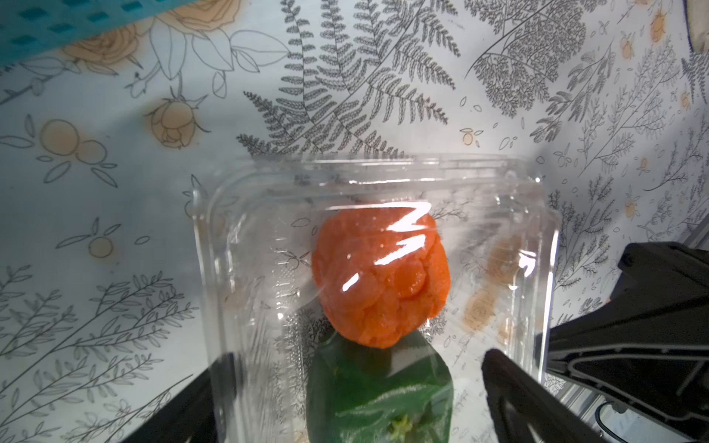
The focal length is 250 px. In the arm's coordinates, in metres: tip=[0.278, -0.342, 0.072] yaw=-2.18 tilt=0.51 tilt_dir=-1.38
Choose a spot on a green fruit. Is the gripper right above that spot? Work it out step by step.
Green fruit: pixel (380, 394)
Where the gripper would land: (350, 348)
Error right in the image: about 0.005 m
Error up in the image: about -0.009 m
Image right, in the arm's axes = (cos(yaw), sin(yaw)) = (cos(-2.18), sin(-2.18)) = (-0.572, -0.820)
Image up, in the arm's axes = (-sin(yaw), cos(yaw)) = (0.820, -0.572)
Move = error right * image right + error up * image up = 0.005 * (-0.572, -0.820) + (-0.009) * (0.820, -0.572) = (-0.010, 0.001) m
Target = tip + move = (0.278, -0.342) + (-0.010, 0.001) = (0.268, -0.341) m
Length of the move = sqrt((-0.010)^2 + 0.001^2) = 0.010 m
Lined up (within 0.02 m)? 0.010 < 0.02, so yes
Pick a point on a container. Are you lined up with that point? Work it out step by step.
Container: pixel (264, 206)
Where the gripper would land: (350, 348)
Error right in the image: about -0.031 m
Error up in the image: about 0.054 m
Image right, in the arm's axes = (cos(yaw), sin(yaw)) = (cos(-2.18), sin(-2.18)) = (-0.572, -0.820)
Image up, in the arm's axes = (-sin(yaw), cos(yaw)) = (0.820, -0.572)
Move = error right * image right + error up * image up = -0.031 * (-0.572, -0.820) + 0.054 * (0.820, -0.572) = (0.062, -0.005) m
Target = tip + move = (0.278, -0.342) + (0.062, -0.005) = (0.340, -0.347) m
Length of the move = sqrt(0.062^2 + (-0.005)^2) = 0.062 m
Lined up (within 0.02 m)? 0.062 >= 0.02, so no
